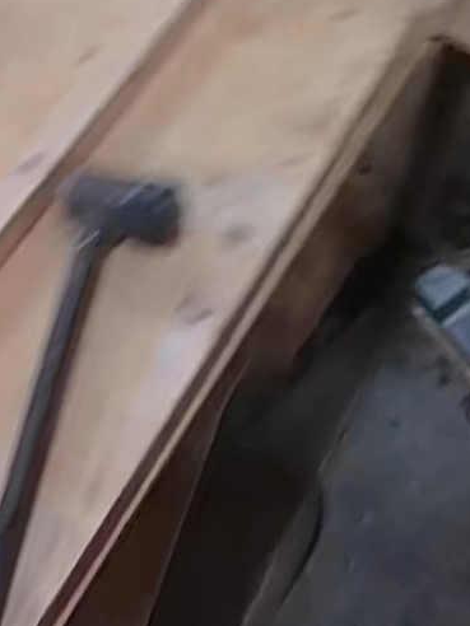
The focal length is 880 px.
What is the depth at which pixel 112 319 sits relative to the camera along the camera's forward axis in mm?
674

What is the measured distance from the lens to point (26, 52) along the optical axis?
2.356 feet

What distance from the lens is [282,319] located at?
4.130 feet

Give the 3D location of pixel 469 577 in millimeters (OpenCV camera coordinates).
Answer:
(350, 382, 1394)

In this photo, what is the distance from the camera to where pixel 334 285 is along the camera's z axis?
1.301 m

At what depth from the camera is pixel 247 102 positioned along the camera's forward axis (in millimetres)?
703

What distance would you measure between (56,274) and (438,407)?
35.69 inches

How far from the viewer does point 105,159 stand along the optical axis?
710mm

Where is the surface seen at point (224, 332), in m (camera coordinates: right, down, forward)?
(-0.007, 0.012, 0.685)

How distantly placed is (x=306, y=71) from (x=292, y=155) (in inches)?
2.81

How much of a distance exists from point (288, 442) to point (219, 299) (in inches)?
31.66

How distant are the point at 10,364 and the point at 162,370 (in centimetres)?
10.9

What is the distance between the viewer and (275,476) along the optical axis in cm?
144.8

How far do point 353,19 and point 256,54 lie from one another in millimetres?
86

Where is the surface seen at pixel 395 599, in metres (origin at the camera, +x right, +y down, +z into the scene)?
(0.240, 0.412, 1.402)

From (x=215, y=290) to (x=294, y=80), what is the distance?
0.182m

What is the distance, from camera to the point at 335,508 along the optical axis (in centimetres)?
144.0

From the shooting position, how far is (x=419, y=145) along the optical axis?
124.8 centimetres
